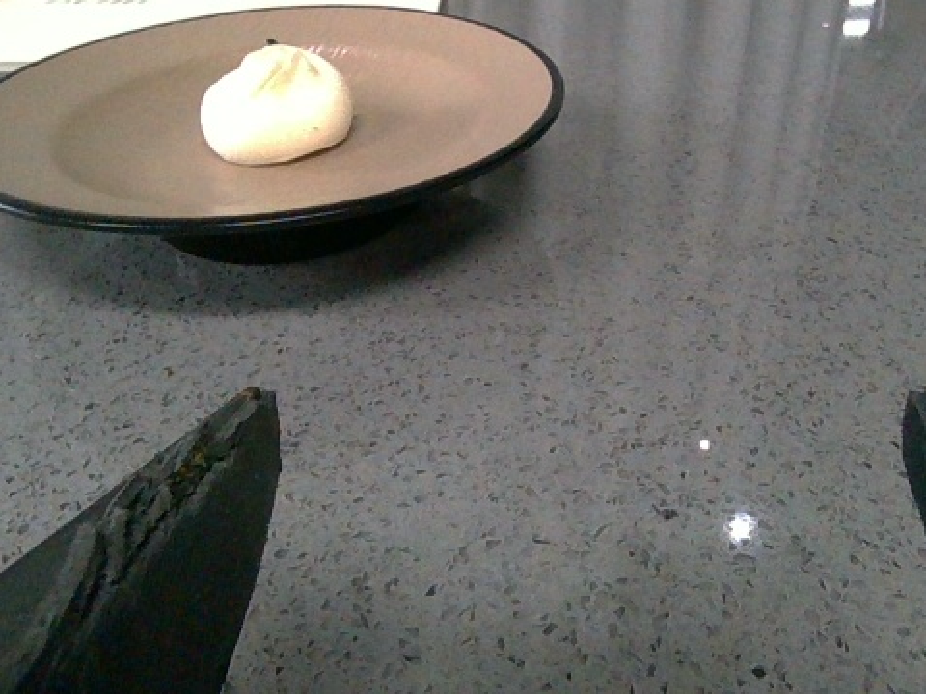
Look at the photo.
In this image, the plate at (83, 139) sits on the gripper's left.
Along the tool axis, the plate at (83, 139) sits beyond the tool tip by 203 mm.
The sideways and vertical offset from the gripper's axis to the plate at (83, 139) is 177 mm left and 46 mm down.
